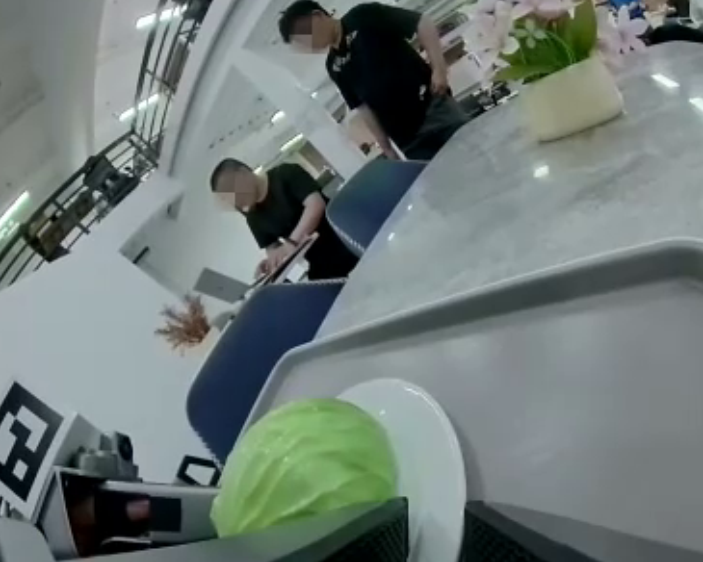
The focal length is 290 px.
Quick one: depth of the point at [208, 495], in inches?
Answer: 5.5 inches
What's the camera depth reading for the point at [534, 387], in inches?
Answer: 4.2 inches
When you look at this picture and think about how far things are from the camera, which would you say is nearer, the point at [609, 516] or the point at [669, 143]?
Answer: The point at [609, 516]
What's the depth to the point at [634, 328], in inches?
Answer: 3.4 inches
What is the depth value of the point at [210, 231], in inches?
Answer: 191.3 inches
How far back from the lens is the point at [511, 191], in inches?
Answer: 11.8 inches
